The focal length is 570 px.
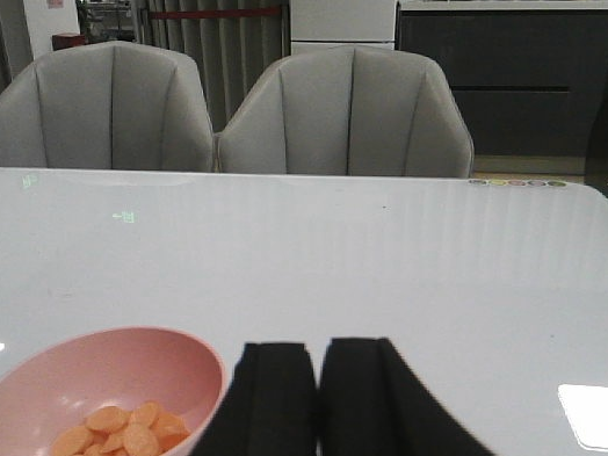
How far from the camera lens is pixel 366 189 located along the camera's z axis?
808mm

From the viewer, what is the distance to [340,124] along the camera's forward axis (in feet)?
3.745

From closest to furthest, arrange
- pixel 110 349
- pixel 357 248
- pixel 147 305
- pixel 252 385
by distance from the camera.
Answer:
pixel 252 385, pixel 110 349, pixel 147 305, pixel 357 248

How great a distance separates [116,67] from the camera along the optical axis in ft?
3.903

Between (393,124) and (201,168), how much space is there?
14.91 inches

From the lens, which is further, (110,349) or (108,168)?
(108,168)

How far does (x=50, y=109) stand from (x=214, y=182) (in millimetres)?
519

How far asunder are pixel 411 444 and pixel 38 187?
872 millimetres

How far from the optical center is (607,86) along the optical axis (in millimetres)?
1979

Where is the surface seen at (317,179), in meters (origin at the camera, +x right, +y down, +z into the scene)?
(0.020, -0.074, 0.857)

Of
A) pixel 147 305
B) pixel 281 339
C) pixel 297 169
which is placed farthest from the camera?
pixel 297 169

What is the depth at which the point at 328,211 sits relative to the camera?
0.734 metres

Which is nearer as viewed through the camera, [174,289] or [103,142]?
[174,289]

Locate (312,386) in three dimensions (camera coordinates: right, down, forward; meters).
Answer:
(0.002, 0.028, 0.100)

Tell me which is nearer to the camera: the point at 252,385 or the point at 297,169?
the point at 252,385

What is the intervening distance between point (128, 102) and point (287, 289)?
78.8 cm

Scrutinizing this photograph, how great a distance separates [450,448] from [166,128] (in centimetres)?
112.5

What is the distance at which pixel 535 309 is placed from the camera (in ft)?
1.656

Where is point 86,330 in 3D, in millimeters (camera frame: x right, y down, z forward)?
(-184, 87, 488)

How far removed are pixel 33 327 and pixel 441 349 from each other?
343mm

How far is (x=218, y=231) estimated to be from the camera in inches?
26.82

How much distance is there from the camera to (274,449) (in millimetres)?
79

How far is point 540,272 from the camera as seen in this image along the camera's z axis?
22.36 inches
